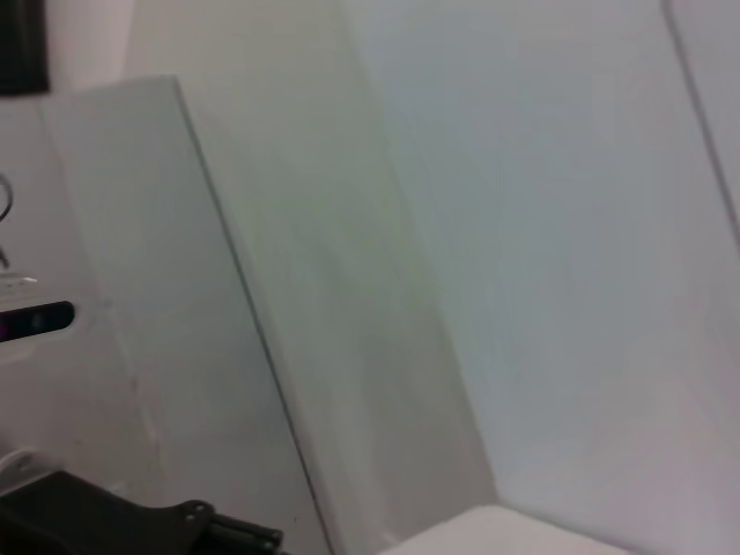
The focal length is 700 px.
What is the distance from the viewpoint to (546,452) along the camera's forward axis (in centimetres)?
71.5

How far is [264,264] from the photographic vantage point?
1.391 m

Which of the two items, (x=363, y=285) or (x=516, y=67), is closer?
(x=516, y=67)

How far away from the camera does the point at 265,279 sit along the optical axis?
1419 millimetres

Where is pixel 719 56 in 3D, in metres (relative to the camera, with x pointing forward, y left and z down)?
(0.414, -0.200, -0.131)

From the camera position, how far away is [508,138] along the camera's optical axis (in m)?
0.601

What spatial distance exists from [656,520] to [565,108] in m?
0.349

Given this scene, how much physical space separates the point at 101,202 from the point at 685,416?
3.985ft

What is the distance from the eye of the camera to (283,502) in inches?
62.84

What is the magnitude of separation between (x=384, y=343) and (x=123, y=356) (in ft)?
2.374

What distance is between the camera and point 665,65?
0.448m

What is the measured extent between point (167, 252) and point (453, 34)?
996mm

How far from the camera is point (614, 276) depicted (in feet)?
1.786

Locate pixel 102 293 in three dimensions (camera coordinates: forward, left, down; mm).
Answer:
(1431, 559, 28)

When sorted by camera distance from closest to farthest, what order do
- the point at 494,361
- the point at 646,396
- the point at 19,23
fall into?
the point at 646,396 → the point at 494,361 → the point at 19,23

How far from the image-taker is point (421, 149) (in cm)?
73.1

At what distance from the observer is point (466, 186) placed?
68.0cm

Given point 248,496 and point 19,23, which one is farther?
point 19,23

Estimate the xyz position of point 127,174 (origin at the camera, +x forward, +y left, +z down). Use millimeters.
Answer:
(1429, 507, -214)

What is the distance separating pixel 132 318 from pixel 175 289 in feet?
0.345

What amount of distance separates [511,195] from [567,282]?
92 mm

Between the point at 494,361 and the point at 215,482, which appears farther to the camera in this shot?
the point at 215,482

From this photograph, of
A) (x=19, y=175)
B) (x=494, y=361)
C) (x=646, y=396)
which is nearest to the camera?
(x=646, y=396)
